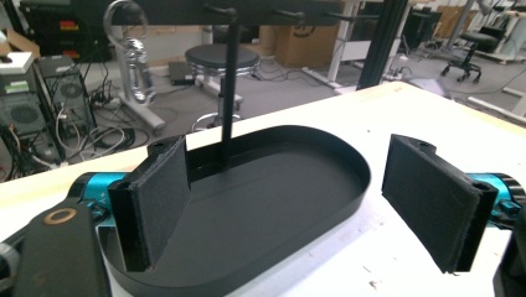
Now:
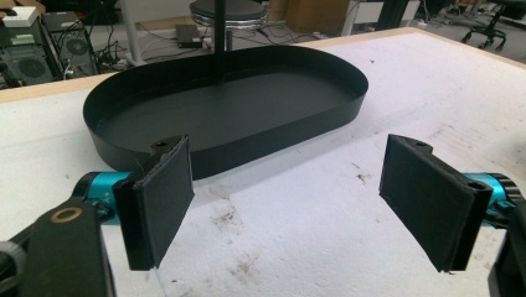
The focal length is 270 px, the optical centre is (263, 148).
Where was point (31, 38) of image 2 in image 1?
[25, 86]
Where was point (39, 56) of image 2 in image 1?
[32, 103]
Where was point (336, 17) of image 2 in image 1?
[324, 54]
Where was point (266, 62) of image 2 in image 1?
[269, 142]
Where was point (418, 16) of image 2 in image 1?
[400, 51]
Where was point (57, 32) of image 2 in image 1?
[52, 77]
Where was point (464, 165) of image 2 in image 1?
hidden
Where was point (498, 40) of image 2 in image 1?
[474, 73]
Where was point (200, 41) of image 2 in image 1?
[192, 78]
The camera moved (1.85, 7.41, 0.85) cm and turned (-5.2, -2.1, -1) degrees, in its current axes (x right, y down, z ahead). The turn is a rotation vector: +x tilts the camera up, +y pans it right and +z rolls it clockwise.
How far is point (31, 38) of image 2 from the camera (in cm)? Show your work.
Same point in image 1: (25, 86)
Lens distortion: small
Without the rotation = (25, 86) rotated by (5.2, 2.1, 1) degrees = (38, 58)
Shift in y = 58 − 38 = 20 px
Pixels from centre = 58 − 148 = -90 px
Depth = (focal length × move down − pixels from centre × move ahead) ÷ shift = (270 × 7.41 − (-90) × 0.85) ÷ 20 = (2000.7 − (-76.5)) ÷ 20 = 2077.2 ÷ 20 = 103.9 cm
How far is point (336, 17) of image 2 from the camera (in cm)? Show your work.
Same point in image 1: (324, 54)
Lens distortion: small
Without the rotation = (324, 54) rotated by (5.2, 2.1, 1) degrees = (339, 26)
Shift in y = 26 − 17 = 9 px, too small to triangulate
Depth ≈ 252.5 cm
